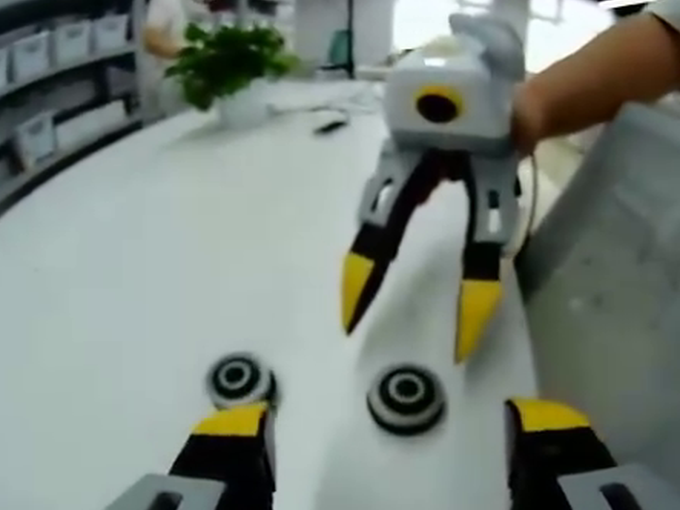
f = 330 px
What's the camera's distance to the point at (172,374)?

approximately 199 mm

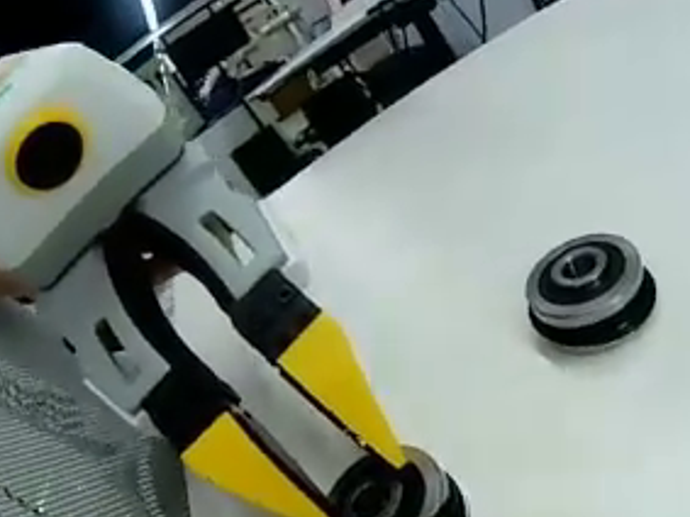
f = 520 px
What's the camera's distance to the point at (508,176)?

approximately 286 mm

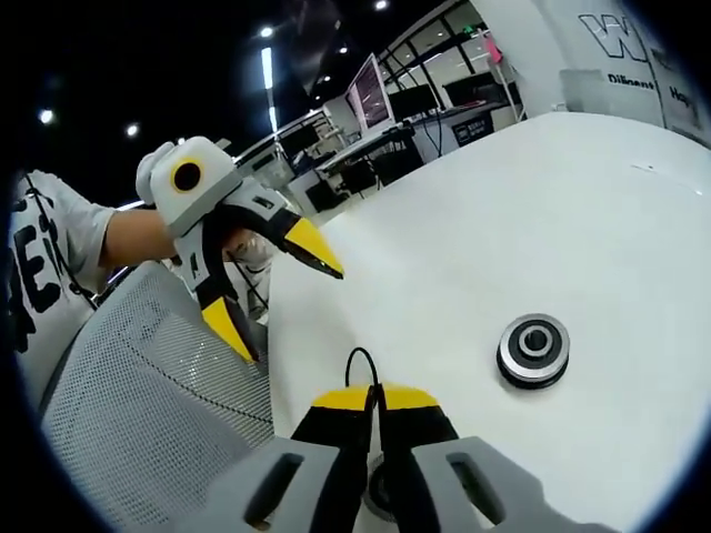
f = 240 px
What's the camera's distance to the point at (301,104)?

approximately 3818 mm

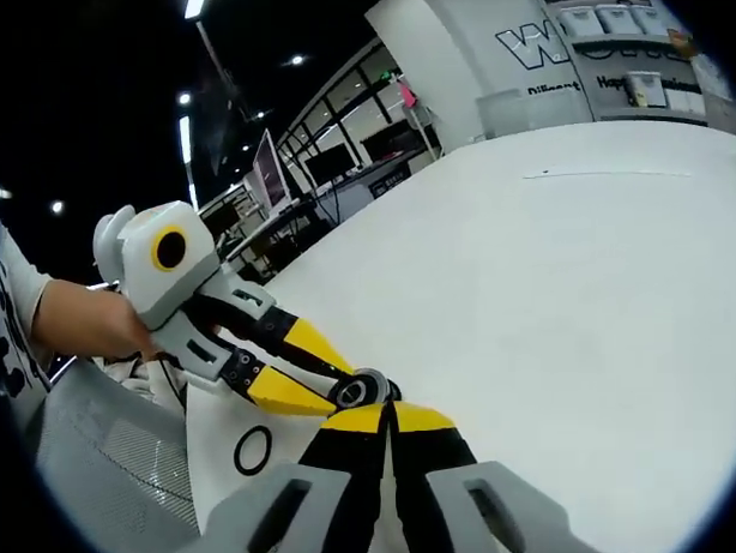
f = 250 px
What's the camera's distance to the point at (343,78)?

approximately 3026 mm

